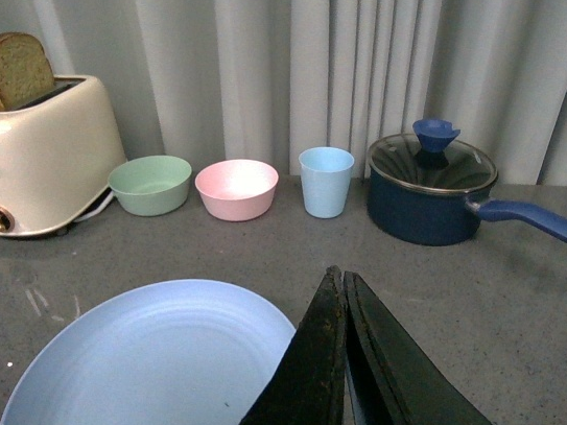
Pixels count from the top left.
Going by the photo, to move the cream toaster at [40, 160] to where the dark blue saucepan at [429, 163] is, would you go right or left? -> right
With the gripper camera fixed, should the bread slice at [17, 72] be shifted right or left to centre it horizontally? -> right
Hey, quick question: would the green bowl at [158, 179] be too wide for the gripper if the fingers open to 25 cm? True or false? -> False.
